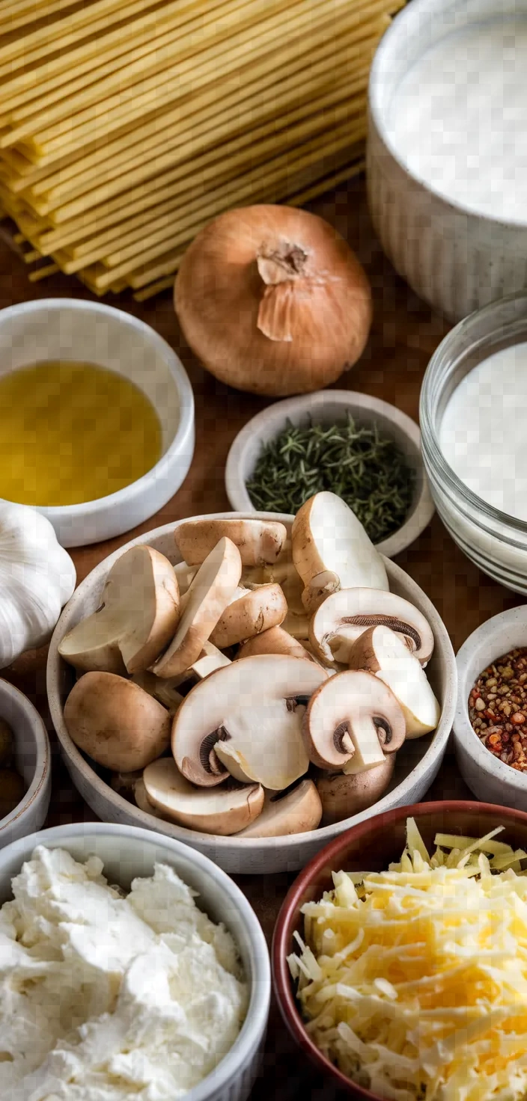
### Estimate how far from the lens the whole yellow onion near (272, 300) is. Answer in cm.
It's 75.2 centimetres away.

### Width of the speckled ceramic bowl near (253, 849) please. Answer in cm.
That'd be about 14.5 centimetres.

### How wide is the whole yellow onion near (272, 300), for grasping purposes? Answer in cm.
8.1 centimetres wide.

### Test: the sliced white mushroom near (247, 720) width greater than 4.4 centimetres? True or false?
True

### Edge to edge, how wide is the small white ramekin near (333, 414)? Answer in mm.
I'd estimate 81 millimetres.

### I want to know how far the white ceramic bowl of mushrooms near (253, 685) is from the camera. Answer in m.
I'd estimate 0.653 metres.

